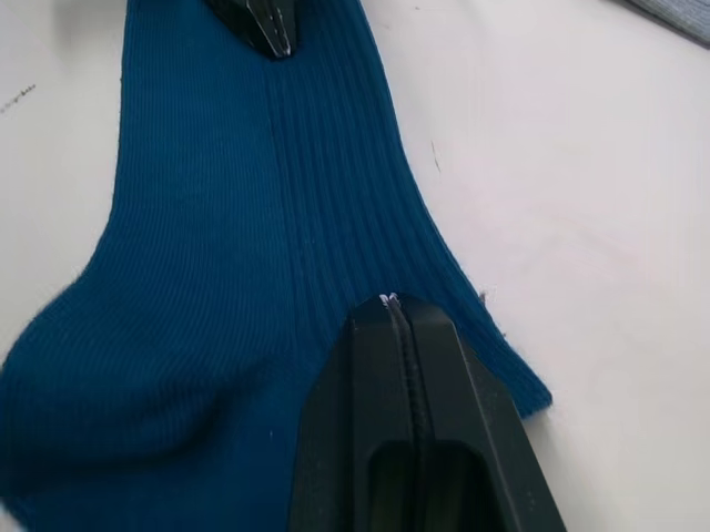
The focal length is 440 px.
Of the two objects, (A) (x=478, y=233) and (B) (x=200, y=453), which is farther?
(A) (x=478, y=233)

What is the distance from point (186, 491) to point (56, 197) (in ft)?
0.308

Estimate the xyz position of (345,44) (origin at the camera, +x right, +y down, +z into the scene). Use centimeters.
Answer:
(-0.2, -7.1, 13.9)

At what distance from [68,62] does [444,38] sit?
14.1cm

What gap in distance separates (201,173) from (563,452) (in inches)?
4.43

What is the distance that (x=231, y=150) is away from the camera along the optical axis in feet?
0.394

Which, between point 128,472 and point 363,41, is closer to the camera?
point 128,472

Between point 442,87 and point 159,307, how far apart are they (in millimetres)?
123

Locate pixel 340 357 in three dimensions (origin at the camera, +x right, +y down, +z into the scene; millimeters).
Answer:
(-2, 15, 70)

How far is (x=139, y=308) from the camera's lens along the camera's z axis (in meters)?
0.089

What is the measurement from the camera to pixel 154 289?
0.093 meters

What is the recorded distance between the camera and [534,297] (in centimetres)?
11.7

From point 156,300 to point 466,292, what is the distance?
0.226ft

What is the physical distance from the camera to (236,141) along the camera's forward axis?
0.122 m

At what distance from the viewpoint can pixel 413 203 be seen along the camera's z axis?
113mm

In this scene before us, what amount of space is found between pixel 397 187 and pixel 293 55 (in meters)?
0.063

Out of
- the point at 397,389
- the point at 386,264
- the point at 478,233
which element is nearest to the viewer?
the point at 397,389

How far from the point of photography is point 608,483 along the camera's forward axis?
0.096 metres

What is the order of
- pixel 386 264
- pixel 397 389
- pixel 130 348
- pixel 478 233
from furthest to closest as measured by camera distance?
pixel 478 233 > pixel 386 264 > pixel 130 348 > pixel 397 389

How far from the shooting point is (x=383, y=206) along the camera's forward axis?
11.1cm

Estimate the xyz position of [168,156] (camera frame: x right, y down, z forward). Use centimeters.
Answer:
(-5.0, -2.9, 11.6)

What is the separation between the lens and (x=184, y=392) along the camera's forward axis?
8.0 centimetres

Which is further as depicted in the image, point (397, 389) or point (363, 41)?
point (363, 41)
